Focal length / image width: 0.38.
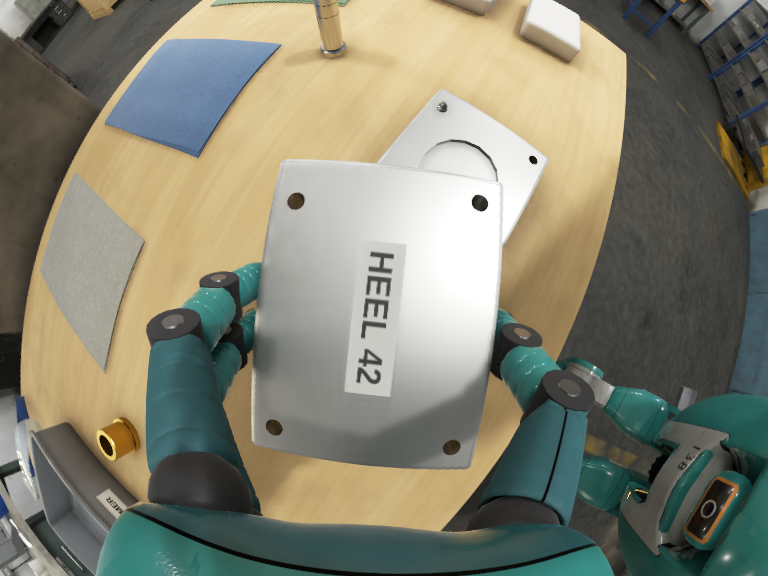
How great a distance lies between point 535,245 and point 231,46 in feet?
1.225

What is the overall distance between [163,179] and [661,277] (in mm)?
1904

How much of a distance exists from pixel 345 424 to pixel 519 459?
7.4 cm

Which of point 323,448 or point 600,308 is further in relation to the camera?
point 600,308

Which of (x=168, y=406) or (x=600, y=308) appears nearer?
(x=168, y=406)

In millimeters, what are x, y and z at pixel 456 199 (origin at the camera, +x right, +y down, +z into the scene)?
(30, -36, 113)

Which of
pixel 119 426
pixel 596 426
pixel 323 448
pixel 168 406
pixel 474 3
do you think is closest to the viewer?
pixel 168 406

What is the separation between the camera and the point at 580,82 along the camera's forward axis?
216 millimetres

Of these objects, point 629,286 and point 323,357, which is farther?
point 629,286

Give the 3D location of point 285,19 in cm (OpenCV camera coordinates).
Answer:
(-11.3, -30.7, 21.5)

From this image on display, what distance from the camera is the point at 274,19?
0.215 meters

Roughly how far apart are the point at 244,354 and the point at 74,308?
30.1 cm

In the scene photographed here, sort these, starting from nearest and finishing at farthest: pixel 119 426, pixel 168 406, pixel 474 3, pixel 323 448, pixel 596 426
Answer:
pixel 168 406, pixel 323 448, pixel 119 426, pixel 474 3, pixel 596 426

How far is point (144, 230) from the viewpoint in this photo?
0.199 metres

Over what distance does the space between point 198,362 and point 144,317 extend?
0.220 metres

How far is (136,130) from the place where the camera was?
7.95 inches

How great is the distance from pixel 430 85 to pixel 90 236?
38.4 cm

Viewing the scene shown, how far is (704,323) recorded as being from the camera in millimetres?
1042

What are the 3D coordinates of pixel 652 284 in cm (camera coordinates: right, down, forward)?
(139.8, -1.8, 104.5)

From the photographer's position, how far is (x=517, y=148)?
0.178 m

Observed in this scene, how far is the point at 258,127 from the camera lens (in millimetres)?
206

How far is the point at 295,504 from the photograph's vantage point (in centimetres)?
18.9

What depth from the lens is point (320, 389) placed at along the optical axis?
4.27 inches
